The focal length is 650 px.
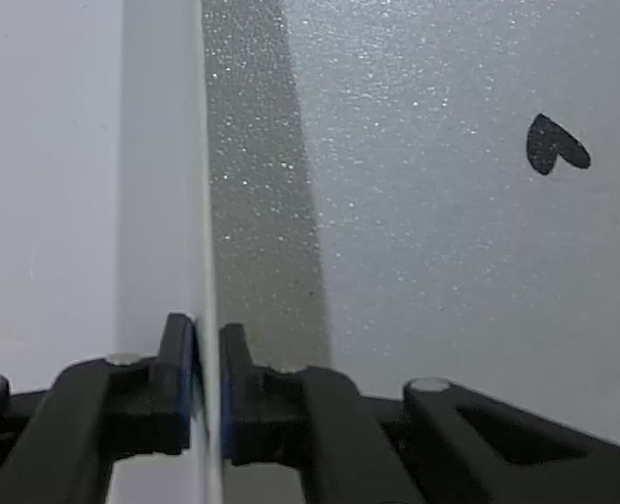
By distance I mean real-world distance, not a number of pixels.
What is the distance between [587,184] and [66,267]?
17.6 centimetres

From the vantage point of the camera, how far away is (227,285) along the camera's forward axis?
18.2cm

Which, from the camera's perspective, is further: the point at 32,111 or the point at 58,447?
the point at 32,111

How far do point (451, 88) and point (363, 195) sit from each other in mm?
60

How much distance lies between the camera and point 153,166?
194mm

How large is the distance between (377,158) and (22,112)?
11.8 cm

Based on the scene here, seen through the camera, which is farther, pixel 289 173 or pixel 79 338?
pixel 289 173

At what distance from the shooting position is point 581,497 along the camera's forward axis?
0.204 feet

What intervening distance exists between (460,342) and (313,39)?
0.12 meters

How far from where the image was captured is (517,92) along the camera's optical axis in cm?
23.2

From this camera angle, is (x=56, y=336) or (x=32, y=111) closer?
(x=56, y=336)

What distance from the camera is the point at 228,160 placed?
0.20m

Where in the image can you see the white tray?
(205, 95)

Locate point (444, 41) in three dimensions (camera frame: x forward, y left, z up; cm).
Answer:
(23.8, -5.3, 7.9)

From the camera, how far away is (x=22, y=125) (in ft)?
0.64

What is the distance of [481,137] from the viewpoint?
22.0 centimetres

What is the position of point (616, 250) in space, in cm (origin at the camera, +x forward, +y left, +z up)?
(20.8, -10.6, -0.2)

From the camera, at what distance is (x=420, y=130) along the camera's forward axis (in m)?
0.22
